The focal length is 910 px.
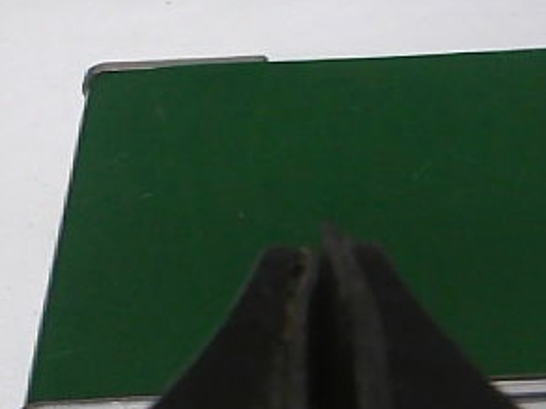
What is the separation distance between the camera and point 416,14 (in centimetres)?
50.8

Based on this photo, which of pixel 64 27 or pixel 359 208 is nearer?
pixel 359 208

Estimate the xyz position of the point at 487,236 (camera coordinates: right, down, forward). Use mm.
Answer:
(77, 11, 332)

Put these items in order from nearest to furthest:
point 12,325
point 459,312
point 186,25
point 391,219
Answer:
1. point 459,312
2. point 391,219
3. point 12,325
4. point 186,25

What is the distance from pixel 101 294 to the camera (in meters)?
0.33

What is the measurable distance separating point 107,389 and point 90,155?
0.10 meters

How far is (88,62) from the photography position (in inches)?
19.73

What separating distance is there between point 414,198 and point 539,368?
7.8cm

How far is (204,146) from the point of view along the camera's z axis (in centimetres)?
36.8

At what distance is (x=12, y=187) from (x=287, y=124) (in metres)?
0.15

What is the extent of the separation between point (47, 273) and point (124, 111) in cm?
8.7

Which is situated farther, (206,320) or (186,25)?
(186,25)

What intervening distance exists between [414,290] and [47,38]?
282 mm

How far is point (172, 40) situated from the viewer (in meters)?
0.51

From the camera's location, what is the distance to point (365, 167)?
35.6 cm

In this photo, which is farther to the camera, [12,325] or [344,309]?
[12,325]

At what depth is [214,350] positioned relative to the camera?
3.54 inches

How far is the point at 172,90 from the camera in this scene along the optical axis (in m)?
0.39

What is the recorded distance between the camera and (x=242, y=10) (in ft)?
1.70

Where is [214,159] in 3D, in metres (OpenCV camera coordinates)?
(-0.023, -0.018, 0.364)

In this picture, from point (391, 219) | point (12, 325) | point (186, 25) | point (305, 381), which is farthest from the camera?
point (186, 25)

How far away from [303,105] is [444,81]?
6.0 cm

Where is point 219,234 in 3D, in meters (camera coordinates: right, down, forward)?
(-0.020, 0.011, 0.342)
